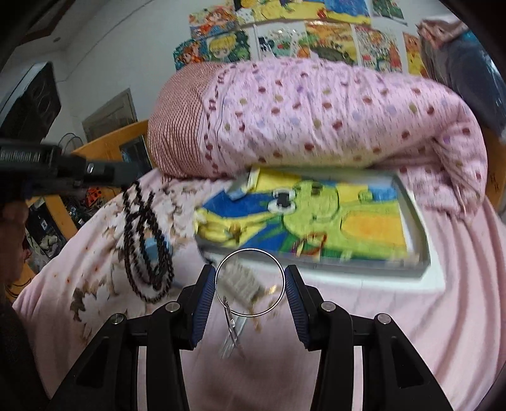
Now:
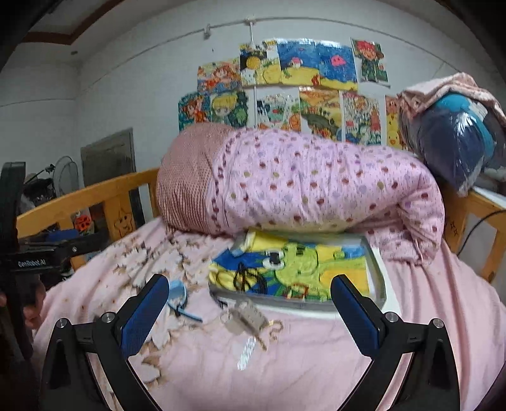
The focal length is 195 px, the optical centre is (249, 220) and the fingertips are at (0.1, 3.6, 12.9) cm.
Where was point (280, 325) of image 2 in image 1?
[282, 293]
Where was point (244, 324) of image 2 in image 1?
[231, 294]
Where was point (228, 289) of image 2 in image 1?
[220, 243]
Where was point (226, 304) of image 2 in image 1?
[215, 263]
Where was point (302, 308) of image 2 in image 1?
[316, 268]
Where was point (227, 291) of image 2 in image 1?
[217, 245]
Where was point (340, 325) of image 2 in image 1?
[368, 295]
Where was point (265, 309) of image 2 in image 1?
[267, 271]
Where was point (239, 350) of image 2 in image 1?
[223, 331]
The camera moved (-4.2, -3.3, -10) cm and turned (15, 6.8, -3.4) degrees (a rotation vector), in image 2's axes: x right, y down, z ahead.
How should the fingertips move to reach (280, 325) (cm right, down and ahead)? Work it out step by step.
Match in image 1: (282, 293)
Lens distortion: too large to triangulate
Estimated depth ≈ 29.5 cm
Right of the camera ≈ 5.2 cm
Down from the camera ≈ 17.8 cm
From the fingertips = (right, down, depth) - fingertips = (5.2, 17.8, 29.5) - (0.1, 3.6, 12.9) = (5.1, 14.2, 16.6) cm
Between the fingers? no
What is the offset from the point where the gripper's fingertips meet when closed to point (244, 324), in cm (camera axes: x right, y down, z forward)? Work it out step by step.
Match in image 1: (231, 294)
Lens distortion: significant, but it mostly cancels in the depth
With the camera's turn undone = (231, 294) rotated by (-15, -6.8, 3.4) degrees = (196, 361)
Disparity in x = 196 - 244 = -48 px
Pixels from centre = 196 - 249 = -53 px
Depth = (focal length · move right - pixels from centre · move ahead) / disparity = (195 · (-4.2) - (-53) · (-10)) / (-48) = (-819 - 530) / (-48) = -1349 / (-48) = 28.1 cm
Right of the camera ≈ -0.9 cm
Down from the camera ≈ 16.8 cm
From the fingertips = (right, down, depth) - fingertips = (-0.9, 16.8, 28.1) - (0.1, 3.6, 12.9) = (-1.0, 13.2, 15.2) cm
Between the fingers? no
